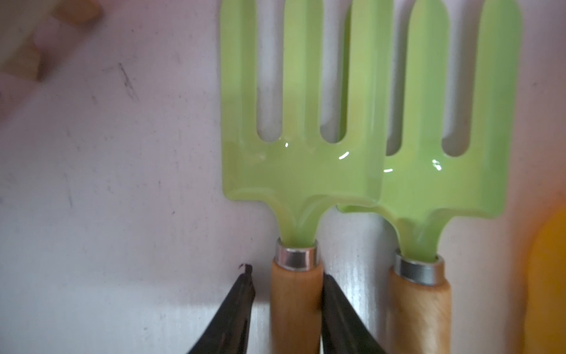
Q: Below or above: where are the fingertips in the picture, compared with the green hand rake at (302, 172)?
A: Below
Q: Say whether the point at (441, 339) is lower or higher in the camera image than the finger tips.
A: Lower
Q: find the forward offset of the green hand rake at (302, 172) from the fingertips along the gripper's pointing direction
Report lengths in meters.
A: Around 0.010 m
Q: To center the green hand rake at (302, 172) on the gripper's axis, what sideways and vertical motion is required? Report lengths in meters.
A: Right: 0.008 m and up: 0.052 m
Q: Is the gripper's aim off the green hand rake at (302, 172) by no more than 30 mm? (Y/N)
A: N
